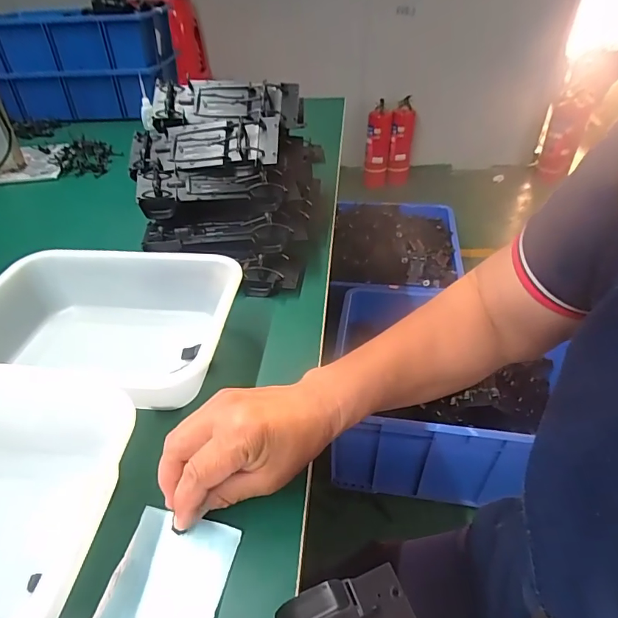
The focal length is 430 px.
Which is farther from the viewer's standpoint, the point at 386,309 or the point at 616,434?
the point at 386,309

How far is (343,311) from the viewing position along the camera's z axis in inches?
49.19

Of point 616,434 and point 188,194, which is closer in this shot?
point 616,434

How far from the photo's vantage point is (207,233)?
1.710ft

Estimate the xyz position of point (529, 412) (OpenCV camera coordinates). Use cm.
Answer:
(55.0, 26.3, 110.2)

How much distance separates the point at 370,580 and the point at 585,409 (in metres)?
0.146

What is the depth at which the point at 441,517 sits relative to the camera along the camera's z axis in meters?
1.046

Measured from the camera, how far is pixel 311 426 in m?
0.285

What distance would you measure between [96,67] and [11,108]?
0.852ft

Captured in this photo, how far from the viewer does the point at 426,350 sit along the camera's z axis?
345mm

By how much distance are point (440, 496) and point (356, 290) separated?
601mm

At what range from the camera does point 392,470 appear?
39.52 inches

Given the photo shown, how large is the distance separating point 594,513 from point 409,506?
3.058ft

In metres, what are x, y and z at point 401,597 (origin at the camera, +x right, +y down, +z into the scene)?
(0.047, 0.146, 0.213)

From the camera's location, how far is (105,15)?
3.286 ft

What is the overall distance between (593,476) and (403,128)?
2.714m

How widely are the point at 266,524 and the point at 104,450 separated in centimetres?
12.9

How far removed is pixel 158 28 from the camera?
114.7 cm

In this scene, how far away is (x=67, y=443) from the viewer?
1.096ft

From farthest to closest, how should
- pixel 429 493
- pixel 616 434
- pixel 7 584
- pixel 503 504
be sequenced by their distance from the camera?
pixel 429 493, pixel 503 504, pixel 7 584, pixel 616 434

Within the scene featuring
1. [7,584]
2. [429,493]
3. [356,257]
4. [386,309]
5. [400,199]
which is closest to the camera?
[7,584]

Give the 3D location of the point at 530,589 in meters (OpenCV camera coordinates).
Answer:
(0.161, 0.205, 0.312)

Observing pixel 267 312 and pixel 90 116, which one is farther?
pixel 90 116
